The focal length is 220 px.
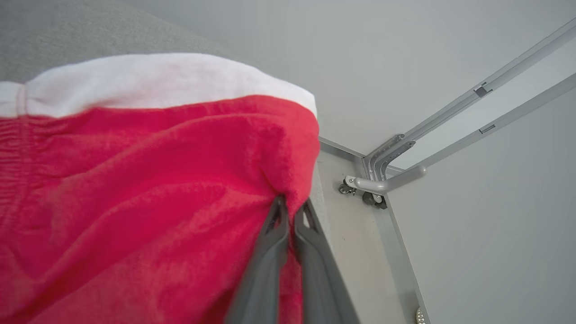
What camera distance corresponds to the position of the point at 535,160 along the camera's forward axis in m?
0.461
